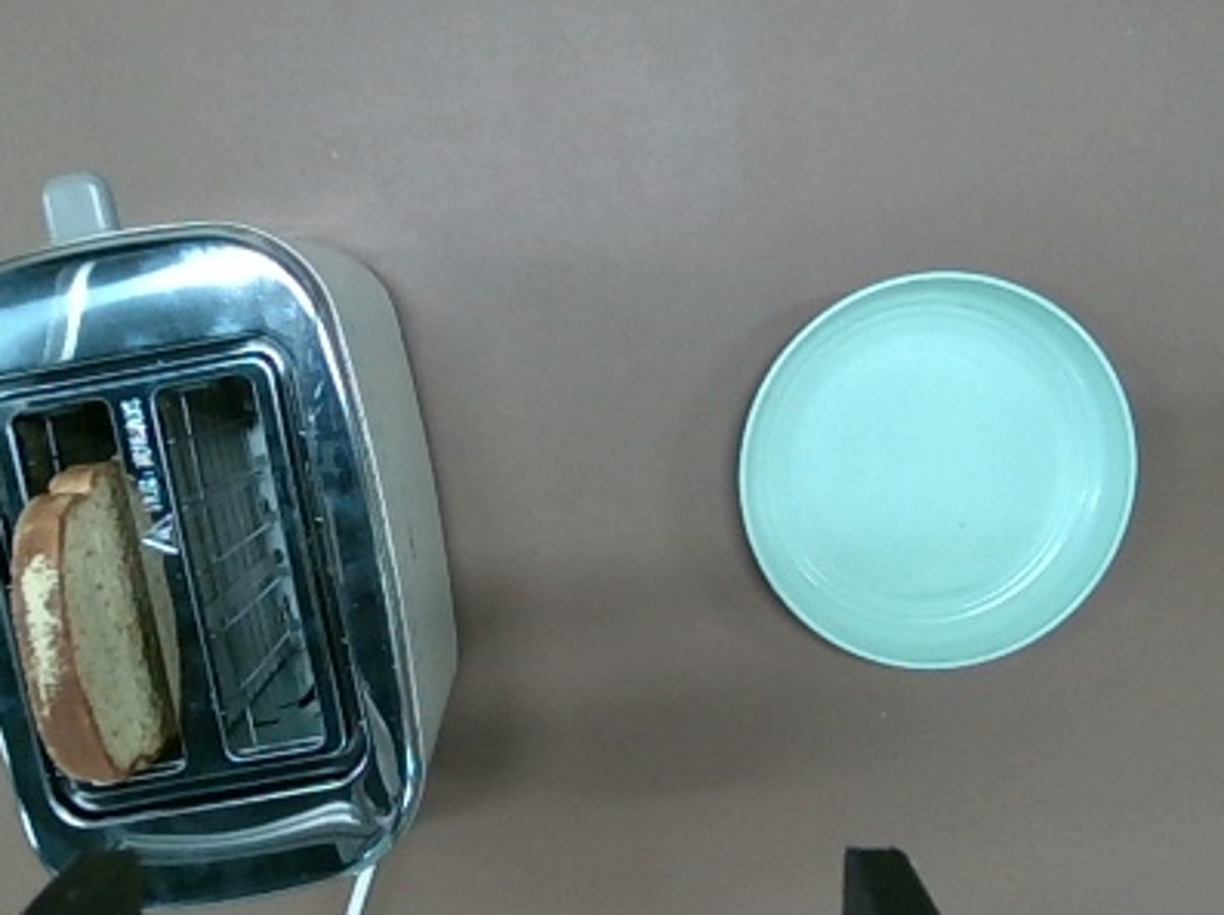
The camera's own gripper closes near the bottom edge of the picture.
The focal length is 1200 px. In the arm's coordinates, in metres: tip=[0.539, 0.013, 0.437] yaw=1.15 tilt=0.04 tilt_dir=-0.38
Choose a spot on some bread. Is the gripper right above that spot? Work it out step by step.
Bread: pixel (90, 611)
Spot straight below the gripper: (550, 436)
Error right in the image ≈ -0.150 m
Error up in the image ≈ -0.027 m
Image right, in the arm's axes = (cos(yaw), sin(yaw)) = (cos(1.15), sin(1.15)) = (0.408, 0.913)
Image up, in the arm's axes = (-sin(yaw), cos(yaw)) = (-0.913, 0.408)
Move = error right × image right + error up × image up = -0.150 × (0.408, 0.913) + (-0.027) × (-0.913, 0.408) = (-0.037, -0.148) m
Target = tip + move = (0.539, 0.013) + (-0.037, -0.148) = (0.502, -0.135) m
Distance to move = √((-0.037)² + (-0.148)²) = 0.153 m
Lined up (within 0.02 m)? 0.153 ≥ 0.02, so no
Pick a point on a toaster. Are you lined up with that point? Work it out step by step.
Toaster: pixel (223, 361)
Spot straight below the gripper: (550, 436)
Error right in the image ≈ -0.110 m
Error up in the image ≈ 0.054 m
Image right, in the arm's axes = (cos(yaw), sin(yaw)) = (cos(1.15), sin(1.15)) = (0.408, 0.913)
Image up, in the arm's axes = (-sin(yaw), cos(yaw)) = (-0.913, 0.408)
Move = error right × image right + error up × image up = -0.110 × (0.408, 0.913) + 0.054 × (-0.913, 0.408) = (-0.094, -0.078) m
Target = tip + move = (0.539, 0.013) + (-0.094, -0.078) = (0.445, -0.065) m
Distance to move = √((-0.094)² + (-0.078)²) = 0.122 m
Lined up (within 0.02 m)? 0.122 ≥ 0.02, so no
